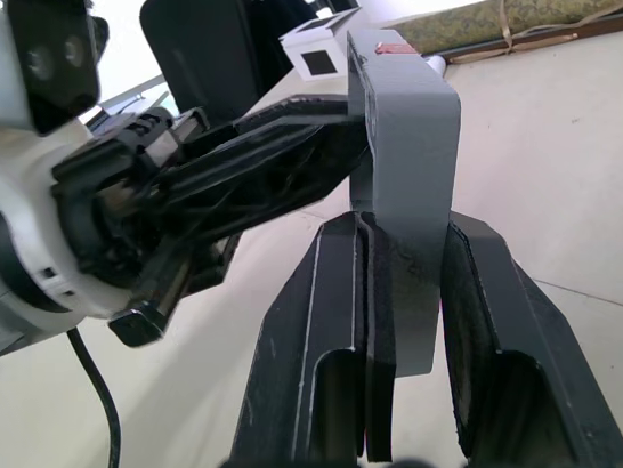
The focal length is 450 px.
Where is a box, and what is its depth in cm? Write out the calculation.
Position in the image: (316, 46)
Endpoints: (320, 18), (335, 77)
Apparent span = sqrt((335 - 320)^2 + (77 - 18)^2) = 61 px
Real span ≈ 9.0 cm
Depth = focal length * real span / apparent span = 450 * 9.0 / 61 = 66.4 cm
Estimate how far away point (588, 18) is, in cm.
41.3
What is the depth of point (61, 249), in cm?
13.6
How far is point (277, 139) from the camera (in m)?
0.129
